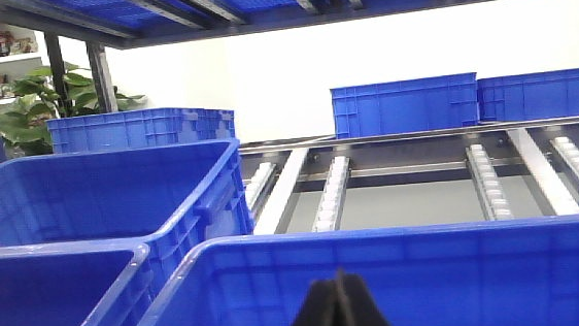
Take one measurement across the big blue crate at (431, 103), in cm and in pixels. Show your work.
True span ≈ 42.4 cm
Edges: (333, 115), (476, 98)
Apparent span = √((476 − 333)² + (115 − 98)²) = 144 px
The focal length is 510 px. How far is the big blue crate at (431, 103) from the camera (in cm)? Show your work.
Distance = focal length × true span / apparent span = 510 × 42.4 / 144 = 150.2 cm
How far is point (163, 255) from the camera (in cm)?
55.8
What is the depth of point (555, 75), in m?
1.813
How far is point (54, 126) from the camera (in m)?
1.639
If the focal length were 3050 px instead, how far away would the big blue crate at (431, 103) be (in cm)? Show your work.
Distance = focal length × true span / apparent span = 3050 × 42.4 / 144 = 898.1 cm
